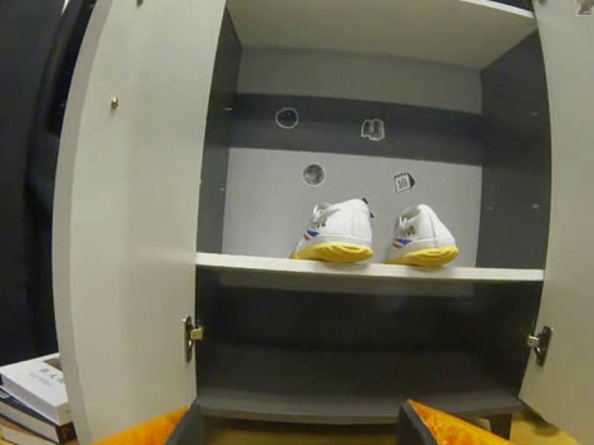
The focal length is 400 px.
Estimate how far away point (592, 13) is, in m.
0.32
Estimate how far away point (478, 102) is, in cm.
72.0
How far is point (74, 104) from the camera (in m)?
0.20
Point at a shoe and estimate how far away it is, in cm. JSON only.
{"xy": [333, 240], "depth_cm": 44.0}
